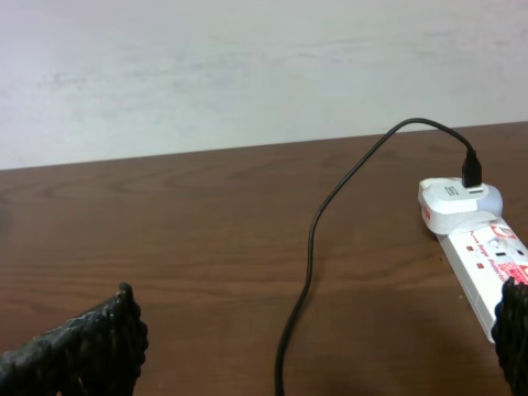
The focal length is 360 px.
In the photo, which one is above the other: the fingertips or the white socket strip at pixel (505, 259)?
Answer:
The white socket strip at pixel (505, 259)
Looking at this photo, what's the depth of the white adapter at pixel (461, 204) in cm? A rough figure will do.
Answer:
Approx. 33 cm
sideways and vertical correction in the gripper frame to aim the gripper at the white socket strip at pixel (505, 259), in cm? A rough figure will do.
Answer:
Right: 16 cm, down: 10 cm
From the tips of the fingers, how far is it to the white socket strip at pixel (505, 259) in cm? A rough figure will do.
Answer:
Approx. 26 cm
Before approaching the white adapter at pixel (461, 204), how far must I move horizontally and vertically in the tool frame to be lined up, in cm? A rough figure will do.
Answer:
Right: 13 cm, down: 7 cm
